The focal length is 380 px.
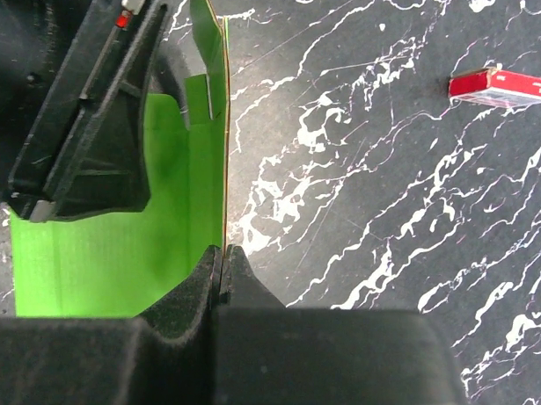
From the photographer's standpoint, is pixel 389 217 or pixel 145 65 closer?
pixel 145 65

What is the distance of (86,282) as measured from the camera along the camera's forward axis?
0.711 ft

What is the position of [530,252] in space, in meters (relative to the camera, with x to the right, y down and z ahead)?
(0.255, 0.049, 0.388)

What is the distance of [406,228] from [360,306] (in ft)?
0.245

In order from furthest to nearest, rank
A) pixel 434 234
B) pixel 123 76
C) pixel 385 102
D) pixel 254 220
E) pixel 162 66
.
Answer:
pixel 434 234, pixel 385 102, pixel 254 220, pixel 162 66, pixel 123 76

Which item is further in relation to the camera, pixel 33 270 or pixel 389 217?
pixel 389 217

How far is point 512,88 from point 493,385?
0.943 feet

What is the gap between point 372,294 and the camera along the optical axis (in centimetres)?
31.7

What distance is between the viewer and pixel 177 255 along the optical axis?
241 mm

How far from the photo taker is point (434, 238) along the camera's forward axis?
13.27 inches

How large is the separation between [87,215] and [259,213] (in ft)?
0.405

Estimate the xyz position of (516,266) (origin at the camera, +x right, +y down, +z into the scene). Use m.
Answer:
(0.238, 0.063, 0.383)

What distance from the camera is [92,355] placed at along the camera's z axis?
0.030 meters

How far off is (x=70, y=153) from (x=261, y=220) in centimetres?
15.5

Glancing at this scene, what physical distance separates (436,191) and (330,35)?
0.516 ft

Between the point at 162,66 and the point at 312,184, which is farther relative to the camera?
the point at 312,184

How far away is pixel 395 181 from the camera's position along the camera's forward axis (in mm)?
313

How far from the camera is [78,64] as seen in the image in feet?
0.389

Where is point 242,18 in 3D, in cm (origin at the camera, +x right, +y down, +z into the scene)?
(-1.9, -12.1, 24.9)

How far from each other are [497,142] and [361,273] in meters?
0.176

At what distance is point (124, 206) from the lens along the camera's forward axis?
0.196 m

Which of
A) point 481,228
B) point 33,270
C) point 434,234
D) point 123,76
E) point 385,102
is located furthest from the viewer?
point 481,228

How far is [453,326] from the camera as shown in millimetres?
359
